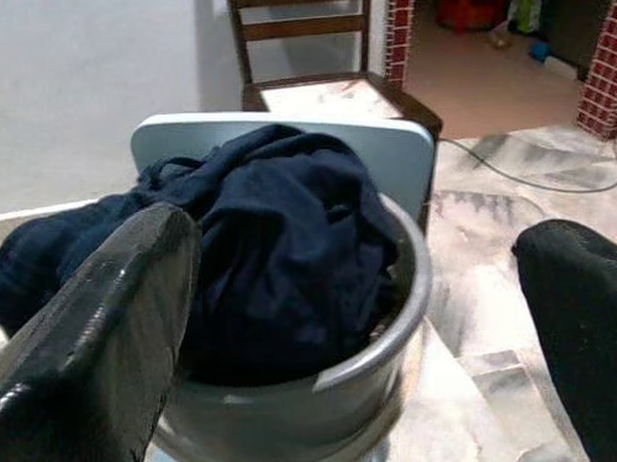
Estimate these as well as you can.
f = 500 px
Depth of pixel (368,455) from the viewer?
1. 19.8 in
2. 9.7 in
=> 1.
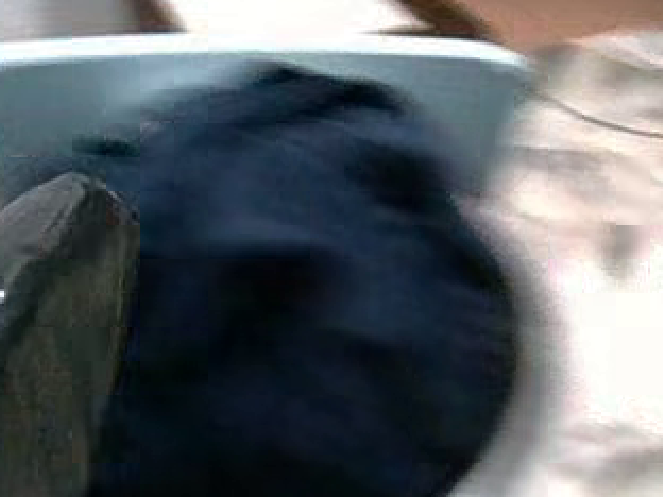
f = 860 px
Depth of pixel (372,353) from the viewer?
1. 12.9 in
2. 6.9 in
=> 1.
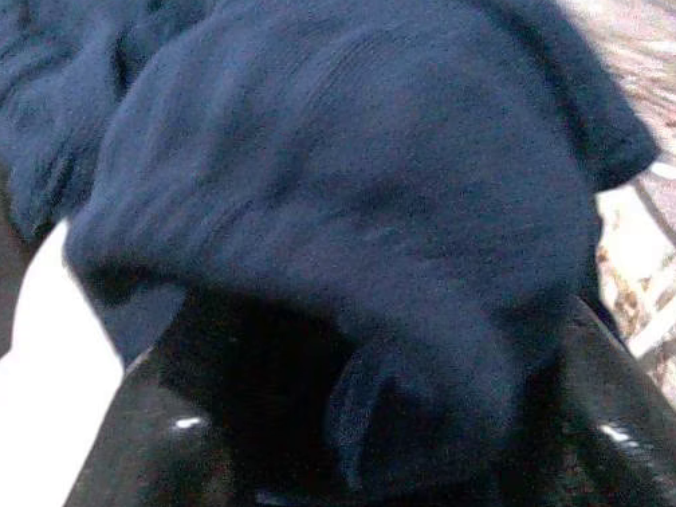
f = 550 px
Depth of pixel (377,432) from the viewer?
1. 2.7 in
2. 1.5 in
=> 1.
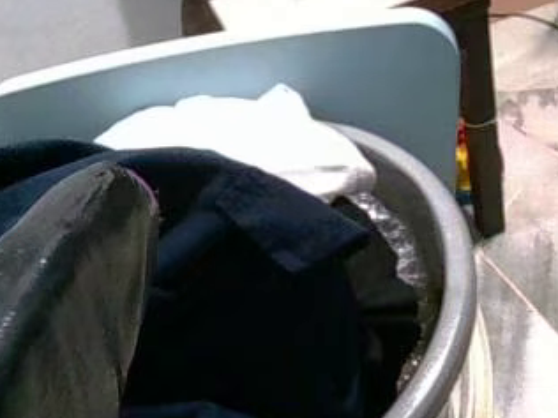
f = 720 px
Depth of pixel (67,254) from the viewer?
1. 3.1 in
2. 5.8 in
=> 1.
